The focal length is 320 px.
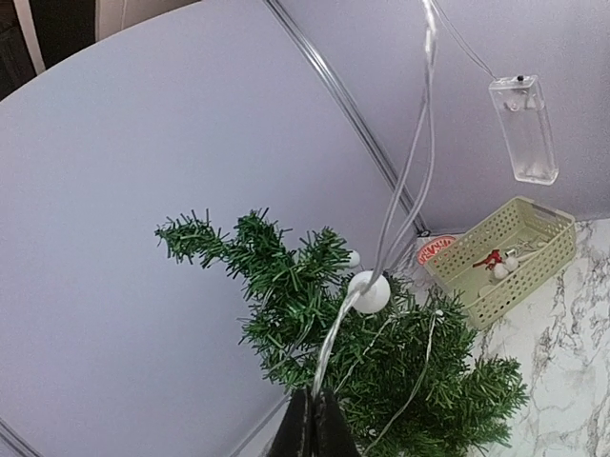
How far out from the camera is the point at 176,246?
0.227 m

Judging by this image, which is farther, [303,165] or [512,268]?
[303,165]

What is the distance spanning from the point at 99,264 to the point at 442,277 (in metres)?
0.744

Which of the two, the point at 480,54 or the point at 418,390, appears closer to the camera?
the point at 418,390

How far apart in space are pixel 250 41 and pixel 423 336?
0.831m

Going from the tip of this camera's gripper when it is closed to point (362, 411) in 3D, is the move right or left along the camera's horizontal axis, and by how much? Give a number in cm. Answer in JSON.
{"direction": "right", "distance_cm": 4.5}

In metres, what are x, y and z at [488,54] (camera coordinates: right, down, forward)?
(0.386, -0.391, 0.550)

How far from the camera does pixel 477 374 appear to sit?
240mm

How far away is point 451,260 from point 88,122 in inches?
33.76

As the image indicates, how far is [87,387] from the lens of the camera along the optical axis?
0.495 m

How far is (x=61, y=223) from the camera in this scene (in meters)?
0.502

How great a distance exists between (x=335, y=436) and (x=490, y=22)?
2.462 ft

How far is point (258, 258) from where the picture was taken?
9.70 inches

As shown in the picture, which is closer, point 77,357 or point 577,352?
point 577,352

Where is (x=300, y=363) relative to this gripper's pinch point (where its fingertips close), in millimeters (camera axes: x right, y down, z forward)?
(-9, 46, 143)

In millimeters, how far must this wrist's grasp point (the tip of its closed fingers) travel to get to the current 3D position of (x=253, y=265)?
161

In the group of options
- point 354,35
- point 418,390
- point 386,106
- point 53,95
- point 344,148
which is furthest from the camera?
point 344,148

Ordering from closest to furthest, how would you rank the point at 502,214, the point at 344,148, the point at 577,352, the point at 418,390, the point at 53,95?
the point at 418,390
the point at 577,352
the point at 53,95
the point at 502,214
the point at 344,148

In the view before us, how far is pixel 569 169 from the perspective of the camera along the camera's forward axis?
0.574 metres

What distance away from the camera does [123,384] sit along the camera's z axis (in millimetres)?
538

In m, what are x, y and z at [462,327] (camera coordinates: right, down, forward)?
(0.132, 0.080, 0.251)

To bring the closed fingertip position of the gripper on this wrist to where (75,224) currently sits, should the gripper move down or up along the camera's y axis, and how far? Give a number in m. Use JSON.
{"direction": "up", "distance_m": 0.074}

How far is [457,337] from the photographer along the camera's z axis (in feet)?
0.820

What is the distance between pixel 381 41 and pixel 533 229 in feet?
1.943

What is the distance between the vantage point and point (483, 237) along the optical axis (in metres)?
0.682

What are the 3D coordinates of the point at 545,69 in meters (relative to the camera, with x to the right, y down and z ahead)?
(0.486, -0.341, 0.483)

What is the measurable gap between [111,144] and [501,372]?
0.742 meters
